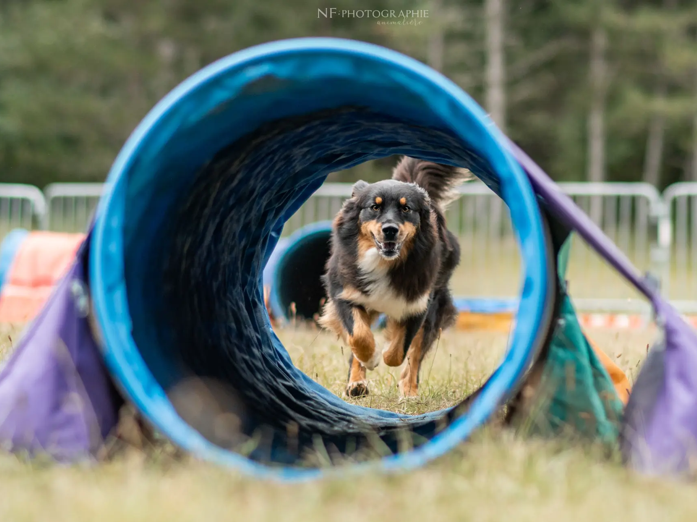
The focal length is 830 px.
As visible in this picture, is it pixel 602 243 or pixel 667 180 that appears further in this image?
pixel 667 180

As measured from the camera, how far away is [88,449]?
2.44m

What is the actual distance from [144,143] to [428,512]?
4.50 feet

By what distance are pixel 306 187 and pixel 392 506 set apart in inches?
119

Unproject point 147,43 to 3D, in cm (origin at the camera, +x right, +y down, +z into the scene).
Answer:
(-594, -645, 2481)

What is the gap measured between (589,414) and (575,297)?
869 cm

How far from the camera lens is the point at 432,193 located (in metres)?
5.61

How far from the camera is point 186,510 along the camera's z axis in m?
1.96

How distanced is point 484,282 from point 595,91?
13.9 metres

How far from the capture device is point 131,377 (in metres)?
2.36

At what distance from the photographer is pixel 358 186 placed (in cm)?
527

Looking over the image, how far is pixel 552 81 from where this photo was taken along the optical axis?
25713 millimetres

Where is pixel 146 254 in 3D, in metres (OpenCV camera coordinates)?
(-0.72, -0.02, 2.98)

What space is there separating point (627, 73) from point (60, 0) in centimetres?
1738

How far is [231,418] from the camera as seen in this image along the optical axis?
9.54 ft

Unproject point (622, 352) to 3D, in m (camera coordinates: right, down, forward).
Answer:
(1.68, 0.56, 5.05)

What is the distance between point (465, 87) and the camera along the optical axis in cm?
2198

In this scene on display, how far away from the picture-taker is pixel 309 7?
24.0 m

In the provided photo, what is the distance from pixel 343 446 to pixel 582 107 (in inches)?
906

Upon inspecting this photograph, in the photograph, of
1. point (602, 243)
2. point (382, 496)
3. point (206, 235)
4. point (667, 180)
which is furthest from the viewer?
point (667, 180)

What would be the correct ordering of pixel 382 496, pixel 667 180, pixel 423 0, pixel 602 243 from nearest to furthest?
pixel 382 496, pixel 602 243, pixel 423 0, pixel 667 180

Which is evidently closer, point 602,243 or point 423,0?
point 602,243

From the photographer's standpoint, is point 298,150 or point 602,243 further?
point 298,150
